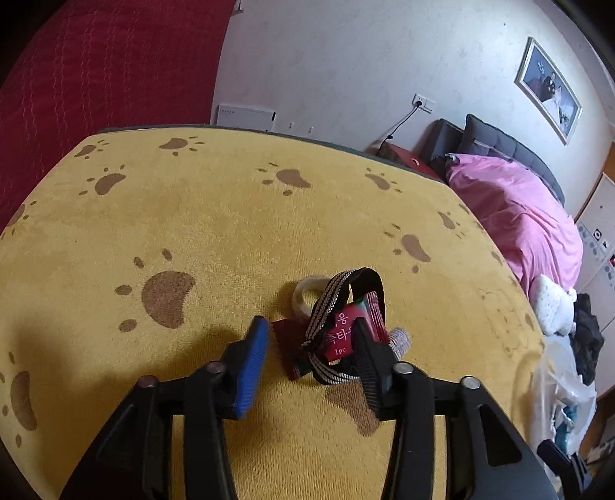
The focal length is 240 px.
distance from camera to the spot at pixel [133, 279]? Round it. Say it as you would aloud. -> thirteen centimetres
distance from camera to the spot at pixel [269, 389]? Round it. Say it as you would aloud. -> twelve centimetres
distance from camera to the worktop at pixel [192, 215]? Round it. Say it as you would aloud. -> nineteen centimetres
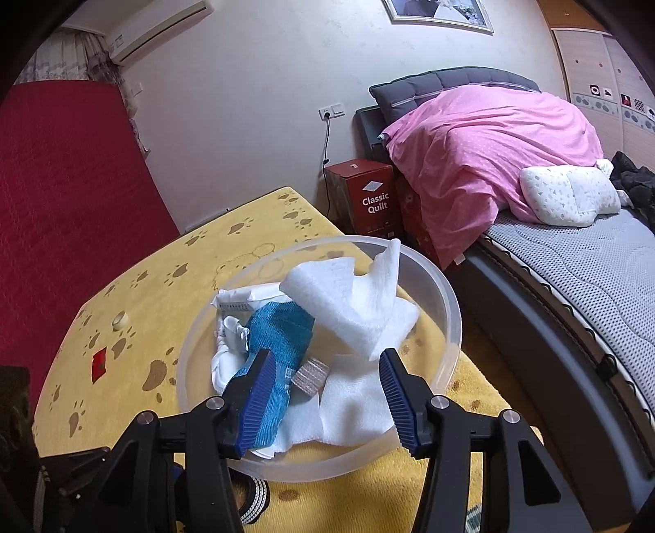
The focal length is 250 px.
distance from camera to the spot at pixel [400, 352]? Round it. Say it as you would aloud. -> eighteen centimetres
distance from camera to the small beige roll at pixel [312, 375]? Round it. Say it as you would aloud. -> fifteen centimetres
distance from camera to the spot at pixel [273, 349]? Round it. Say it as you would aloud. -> sixteen centimetres
